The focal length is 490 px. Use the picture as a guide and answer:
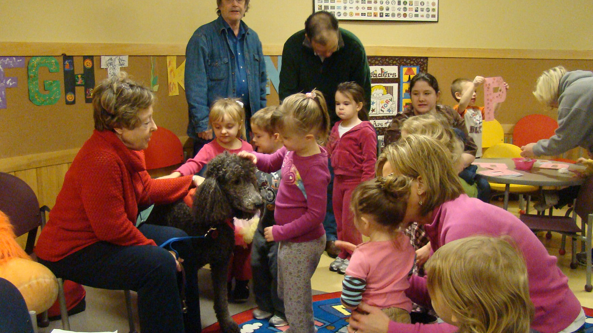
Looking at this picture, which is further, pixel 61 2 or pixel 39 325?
pixel 61 2

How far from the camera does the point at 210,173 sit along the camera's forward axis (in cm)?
241

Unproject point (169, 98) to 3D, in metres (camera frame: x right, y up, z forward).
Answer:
(-1.14, 0.62, 4.36)

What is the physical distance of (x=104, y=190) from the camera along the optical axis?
2058 millimetres

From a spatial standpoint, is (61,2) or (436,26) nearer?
(61,2)

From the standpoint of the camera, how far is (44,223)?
10.0 feet

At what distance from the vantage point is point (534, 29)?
6261mm

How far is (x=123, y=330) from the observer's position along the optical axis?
9.35 ft

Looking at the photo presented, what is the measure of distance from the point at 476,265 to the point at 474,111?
3738mm

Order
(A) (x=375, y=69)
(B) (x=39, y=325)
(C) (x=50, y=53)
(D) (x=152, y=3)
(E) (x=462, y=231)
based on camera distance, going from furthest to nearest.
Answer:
(A) (x=375, y=69) > (D) (x=152, y=3) > (C) (x=50, y=53) > (B) (x=39, y=325) > (E) (x=462, y=231)

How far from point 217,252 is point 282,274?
40 centimetres

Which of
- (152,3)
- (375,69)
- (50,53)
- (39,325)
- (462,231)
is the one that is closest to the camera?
(462,231)

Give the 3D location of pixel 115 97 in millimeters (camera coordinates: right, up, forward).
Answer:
(-800, 305, 2146)

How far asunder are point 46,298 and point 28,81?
1.98 meters

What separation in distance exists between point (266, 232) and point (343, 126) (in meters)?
1.55

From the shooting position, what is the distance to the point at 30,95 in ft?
11.2

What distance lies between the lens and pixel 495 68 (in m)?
6.09

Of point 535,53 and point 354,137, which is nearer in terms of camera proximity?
point 354,137

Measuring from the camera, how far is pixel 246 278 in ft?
10.3

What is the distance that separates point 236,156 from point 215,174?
149 mm

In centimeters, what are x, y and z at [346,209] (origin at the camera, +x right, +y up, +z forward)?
(36, -31, 360)

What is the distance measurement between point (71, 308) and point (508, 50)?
5605 millimetres

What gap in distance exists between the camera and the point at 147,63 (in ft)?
13.6
